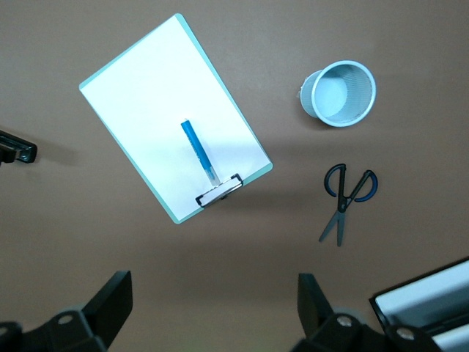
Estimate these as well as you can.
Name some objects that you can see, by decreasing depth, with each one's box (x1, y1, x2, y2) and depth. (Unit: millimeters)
- scissors: [319, 164, 378, 246]; 531 mm
- clipboard with white paper: [79, 14, 273, 224]; 498 mm
- blue marker: [181, 120, 221, 186]; 494 mm
- light blue mesh cup: [300, 60, 377, 127]; 482 mm

